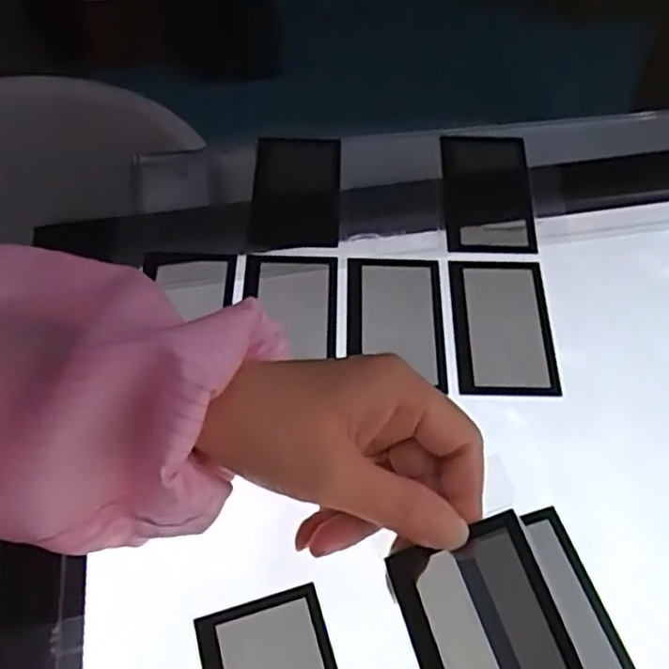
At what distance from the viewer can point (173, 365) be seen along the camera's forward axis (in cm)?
22.4

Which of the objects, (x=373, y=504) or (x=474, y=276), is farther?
(x=474, y=276)

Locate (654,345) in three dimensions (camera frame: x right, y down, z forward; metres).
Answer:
(0.172, 0.006, 0.366)

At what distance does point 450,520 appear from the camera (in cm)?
24.9

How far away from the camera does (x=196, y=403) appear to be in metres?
0.22

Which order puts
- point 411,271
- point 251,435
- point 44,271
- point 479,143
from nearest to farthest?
point 251,435 → point 44,271 → point 411,271 → point 479,143

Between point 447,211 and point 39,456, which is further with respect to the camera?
point 447,211

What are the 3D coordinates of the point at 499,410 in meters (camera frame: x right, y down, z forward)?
(0.083, 0.038, 0.342)

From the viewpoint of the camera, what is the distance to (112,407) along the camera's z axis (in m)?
0.23

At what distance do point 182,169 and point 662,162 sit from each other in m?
0.31

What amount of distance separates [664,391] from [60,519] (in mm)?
293

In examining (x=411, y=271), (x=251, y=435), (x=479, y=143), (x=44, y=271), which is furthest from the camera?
(x=479, y=143)

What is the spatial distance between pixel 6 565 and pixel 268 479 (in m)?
0.19

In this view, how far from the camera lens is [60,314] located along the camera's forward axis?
0.905 ft

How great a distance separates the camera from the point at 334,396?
0.814ft

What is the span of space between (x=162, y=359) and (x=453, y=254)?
212 mm

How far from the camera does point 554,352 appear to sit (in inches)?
13.94

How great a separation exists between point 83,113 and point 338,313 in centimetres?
56.4

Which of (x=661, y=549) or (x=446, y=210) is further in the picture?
(x=446, y=210)

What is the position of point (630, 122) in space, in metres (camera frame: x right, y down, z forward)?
(0.216, -0.155, 0.497)

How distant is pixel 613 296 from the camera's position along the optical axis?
379mm

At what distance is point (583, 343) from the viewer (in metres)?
0.36

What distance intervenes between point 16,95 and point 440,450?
74.0cm
